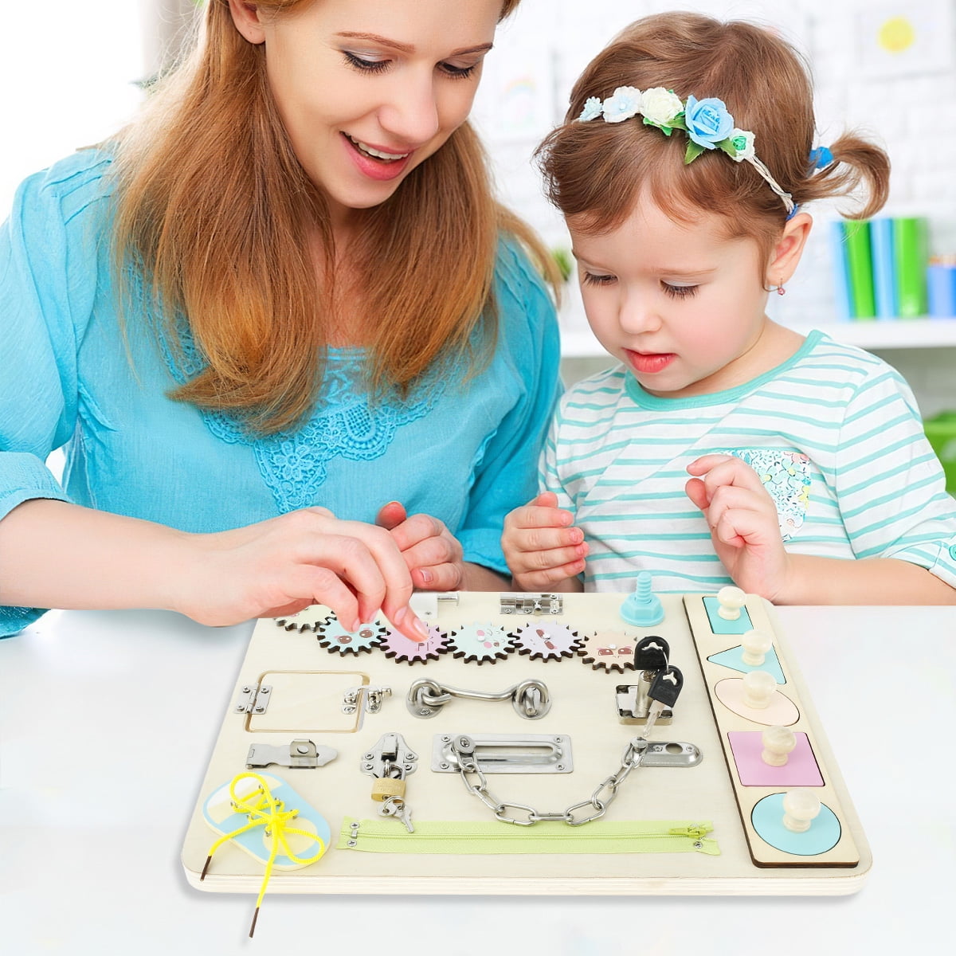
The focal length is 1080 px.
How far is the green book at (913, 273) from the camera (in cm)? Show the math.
Edge pixels: (911, 217), (911, 318)
True size ≈ 28.4 cm
Apparent size = 318 − 217 = 101 px
Distance = focal length × true size ÷ apparent size = 1080 × 28.4 ÷ 101 = 303.7 cm
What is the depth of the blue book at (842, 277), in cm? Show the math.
Edge pixels: (836, 221), (846, 321)
True size ≈ 28.5 cm
Apparent size = √((846 − 836)² + (321 − 221)²) = 100 px
Distance = focal length × true size ÷ apparent size = 1080 × 28.5 ÷ 100 = 307.8 cm
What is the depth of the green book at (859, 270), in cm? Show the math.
Edge pixels: (856, 220), (863, 319)
True size ≈ 28.0 cm
Apparent size = √((863 − 856)² + (319 − 220)²) = 99 px
Distance = focal length × true size ÷ apparent size = 1080 × 28.0 ÷ 99 = 305.5 cm
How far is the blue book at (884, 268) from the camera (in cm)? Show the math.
Edge pixels: (881, 217), (888, 319)
True size ≈ 28.6 cm
Apparent size = √((888 − 881)² + (319 − 217)²) = 102 px
Distance = focal length × true size ÷ apparent size = 1080 × 28.6 ÷ 102 = 302.8 cm
